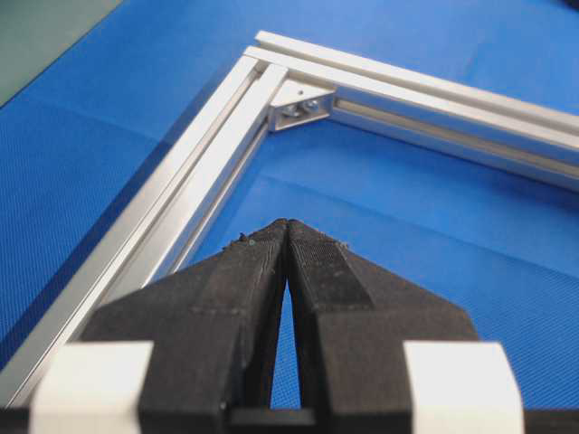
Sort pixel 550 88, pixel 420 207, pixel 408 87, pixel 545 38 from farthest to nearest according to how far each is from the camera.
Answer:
pixel 545 38, pixel 550 88, pixel 408 87, pixel 420 207

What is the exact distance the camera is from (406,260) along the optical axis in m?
0.28

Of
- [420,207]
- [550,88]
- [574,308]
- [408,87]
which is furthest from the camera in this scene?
[550,88]

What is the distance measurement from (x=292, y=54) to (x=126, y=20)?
0.13 metres

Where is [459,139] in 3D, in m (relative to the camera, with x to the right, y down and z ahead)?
(0.102, -0.042, 0.327)

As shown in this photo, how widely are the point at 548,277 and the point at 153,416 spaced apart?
262 mm

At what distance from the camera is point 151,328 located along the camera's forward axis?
74 mm

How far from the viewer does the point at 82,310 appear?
224mm

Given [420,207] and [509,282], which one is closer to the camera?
[509,282]

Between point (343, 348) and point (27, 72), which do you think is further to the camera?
point (27, 72)

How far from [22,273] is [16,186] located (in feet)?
0.18

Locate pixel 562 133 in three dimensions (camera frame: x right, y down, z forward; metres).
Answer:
(0.155, -0.044, 0.314)

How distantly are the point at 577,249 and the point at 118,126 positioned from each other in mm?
257

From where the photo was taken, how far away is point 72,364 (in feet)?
0.22

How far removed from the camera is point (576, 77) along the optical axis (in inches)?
15.53

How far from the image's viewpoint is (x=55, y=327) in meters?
0.22

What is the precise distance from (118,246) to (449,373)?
199 millimetres

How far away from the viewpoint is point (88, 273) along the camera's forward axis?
9.20 inches

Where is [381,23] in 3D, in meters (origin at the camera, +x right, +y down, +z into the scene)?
(0.075, -0.140, 0.424)

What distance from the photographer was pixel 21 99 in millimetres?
340

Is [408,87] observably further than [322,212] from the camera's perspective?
Yes

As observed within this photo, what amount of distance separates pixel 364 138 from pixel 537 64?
158 millimetres

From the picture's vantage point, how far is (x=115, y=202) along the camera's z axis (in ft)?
0.96
